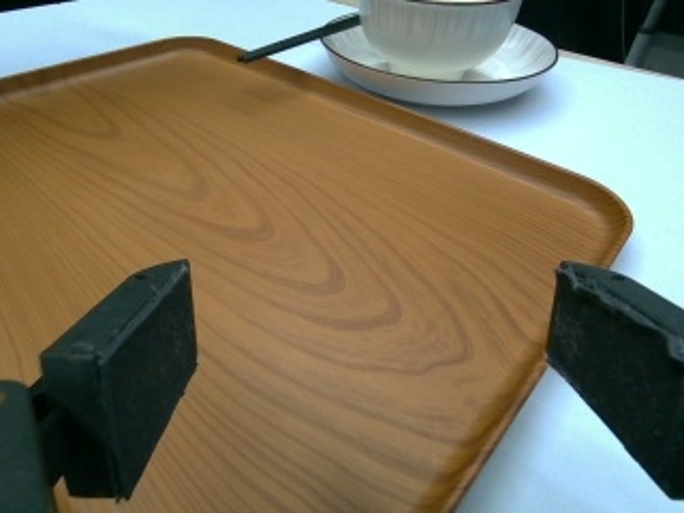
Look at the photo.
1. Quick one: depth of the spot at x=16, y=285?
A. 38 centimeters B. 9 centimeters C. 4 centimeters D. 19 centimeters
D
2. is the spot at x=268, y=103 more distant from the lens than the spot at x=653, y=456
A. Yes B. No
A
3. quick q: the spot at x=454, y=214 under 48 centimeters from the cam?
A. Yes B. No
A
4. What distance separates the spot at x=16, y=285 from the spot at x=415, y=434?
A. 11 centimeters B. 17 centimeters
B
